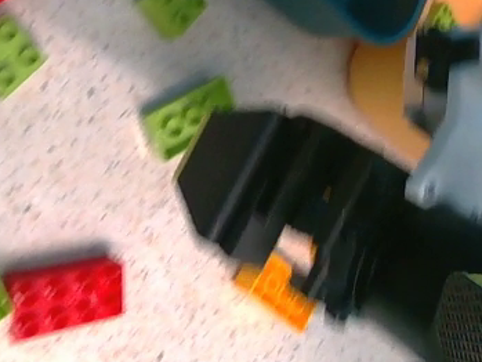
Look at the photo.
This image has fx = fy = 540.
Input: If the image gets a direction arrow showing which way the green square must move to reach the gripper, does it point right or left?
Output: right
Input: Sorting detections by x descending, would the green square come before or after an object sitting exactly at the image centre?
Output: after
